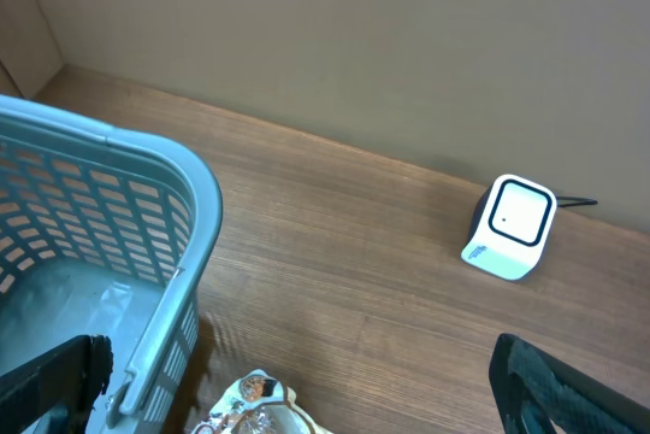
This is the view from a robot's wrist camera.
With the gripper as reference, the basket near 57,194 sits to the left.
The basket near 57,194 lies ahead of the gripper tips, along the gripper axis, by 0.270 metres.
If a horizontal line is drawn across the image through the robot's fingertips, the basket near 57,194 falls above it.
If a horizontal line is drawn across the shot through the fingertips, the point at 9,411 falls below it.
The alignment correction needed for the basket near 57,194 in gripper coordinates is 0.228 metres to the left and 0.070 metres down.
